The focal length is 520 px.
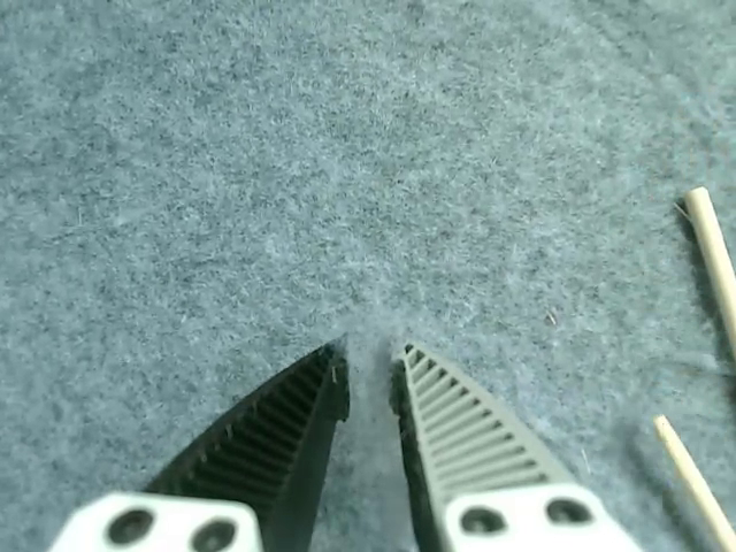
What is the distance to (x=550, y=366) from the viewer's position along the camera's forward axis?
5.88 inches

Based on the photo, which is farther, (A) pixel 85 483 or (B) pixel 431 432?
(A) pixel 85 483

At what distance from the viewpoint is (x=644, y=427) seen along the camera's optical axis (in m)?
0.147

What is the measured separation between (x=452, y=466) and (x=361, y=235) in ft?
0.268

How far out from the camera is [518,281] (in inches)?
5.95

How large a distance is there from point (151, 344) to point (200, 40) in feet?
0.310

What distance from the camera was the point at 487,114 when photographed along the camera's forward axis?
0.505 feet

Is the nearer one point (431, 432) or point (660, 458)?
point (431, 432)

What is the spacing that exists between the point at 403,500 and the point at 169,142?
0.419 ft

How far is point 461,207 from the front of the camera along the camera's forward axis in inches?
6.03

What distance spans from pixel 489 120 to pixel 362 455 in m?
0.105

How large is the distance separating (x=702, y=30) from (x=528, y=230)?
0.078m

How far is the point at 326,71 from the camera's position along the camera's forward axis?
0.158m

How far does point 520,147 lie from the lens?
0.153 meters

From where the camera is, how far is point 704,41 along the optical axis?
151mm

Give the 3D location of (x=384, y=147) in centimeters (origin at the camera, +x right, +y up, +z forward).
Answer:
(0.5, 3.9, 15.5)

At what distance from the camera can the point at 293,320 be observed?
0.155 metres

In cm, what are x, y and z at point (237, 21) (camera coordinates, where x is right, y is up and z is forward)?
(-4.0, 7.9, 16.0)

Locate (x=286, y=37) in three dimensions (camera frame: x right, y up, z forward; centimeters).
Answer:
(-2.4, 7.3, 15.9)

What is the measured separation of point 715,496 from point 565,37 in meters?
0.138
